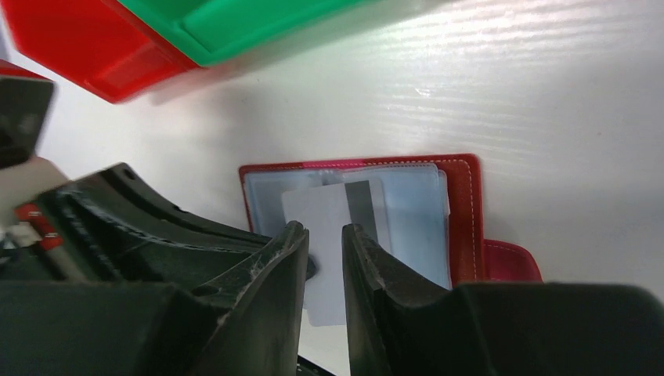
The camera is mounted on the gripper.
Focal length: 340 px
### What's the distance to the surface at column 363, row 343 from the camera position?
8.0 centimeters

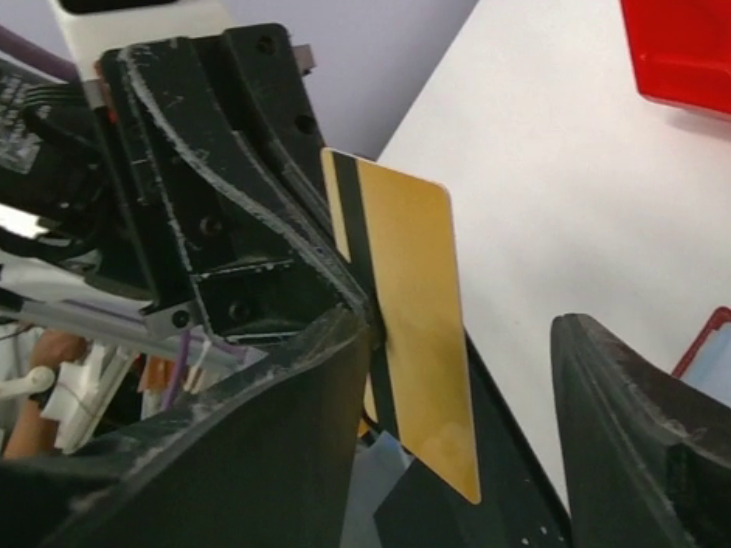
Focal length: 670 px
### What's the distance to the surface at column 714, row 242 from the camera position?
31.5 centimeters

